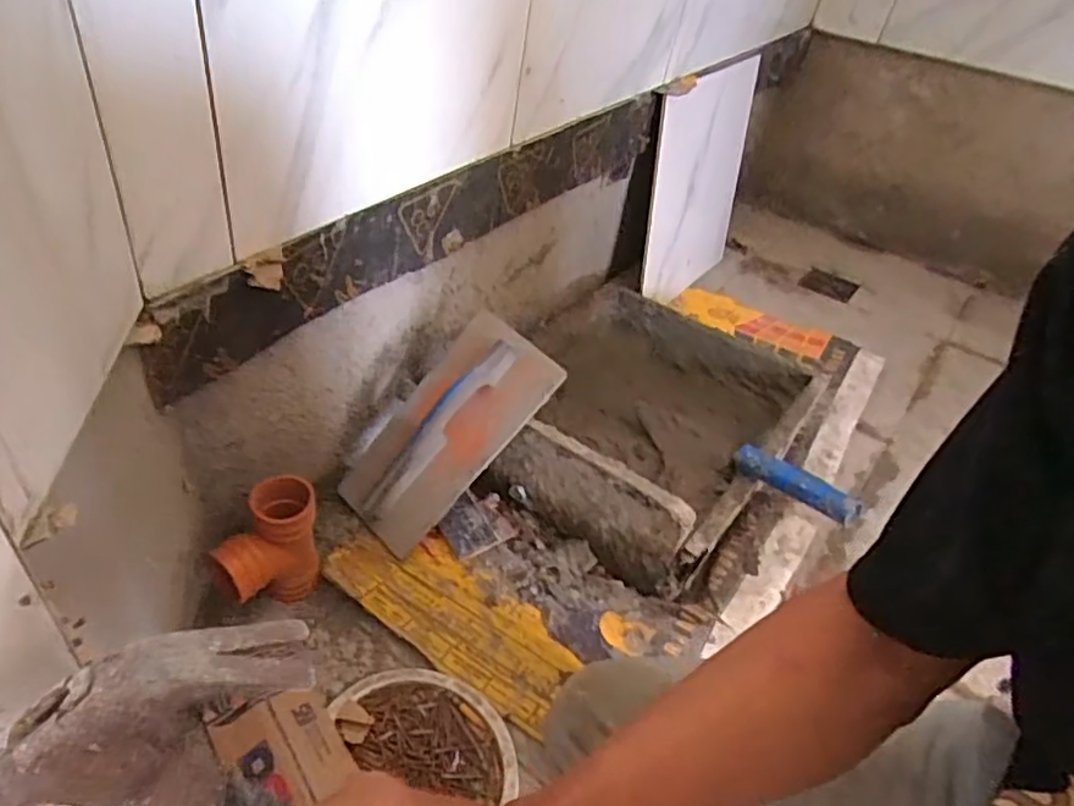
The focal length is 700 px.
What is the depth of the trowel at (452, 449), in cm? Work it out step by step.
Opposite edges: (528, 340), (364, 524)
Physical size ≈ 29.8 cm
Size in pixels = √((528 − 364)² + (524 − 340)²) = 246 px
Distance = focal length × physical size / size in pixels = 700 × 29.8 / 246 = 84.8 cm
